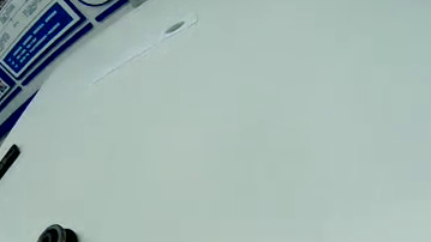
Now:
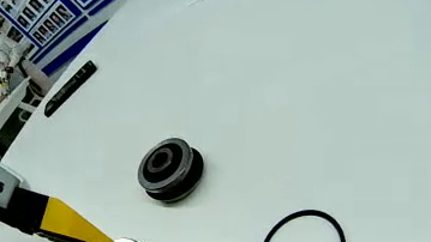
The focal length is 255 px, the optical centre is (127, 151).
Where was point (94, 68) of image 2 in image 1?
[18, 152]
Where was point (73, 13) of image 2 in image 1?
[8, 84]
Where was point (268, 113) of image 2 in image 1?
[122, 194]
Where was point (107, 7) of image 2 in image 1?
[38, 76]
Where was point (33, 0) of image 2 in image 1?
out of view
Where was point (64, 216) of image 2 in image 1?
out of view
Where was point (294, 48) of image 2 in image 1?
[154, 128]
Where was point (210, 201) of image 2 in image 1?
out of view
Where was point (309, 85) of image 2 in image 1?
[156, 164]
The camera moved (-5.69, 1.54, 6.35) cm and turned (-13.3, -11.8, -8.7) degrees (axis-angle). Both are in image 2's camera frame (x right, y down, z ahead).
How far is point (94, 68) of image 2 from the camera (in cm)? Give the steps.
Match in image 1: (18, 152)
Lens distortion: too large to triangulate
Depth ≈ 52.0 cm
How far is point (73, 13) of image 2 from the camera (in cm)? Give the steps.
Match in image 1: (8, 84)
Lens distortion: too large to triangulate
Depth ≈ 262.0 cm
